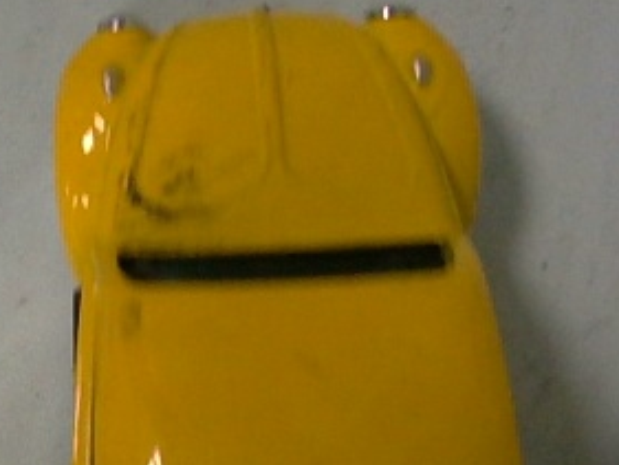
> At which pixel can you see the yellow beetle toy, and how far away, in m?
<294, 446>, 0.078 metres
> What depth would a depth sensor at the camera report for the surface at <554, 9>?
0.133 metres
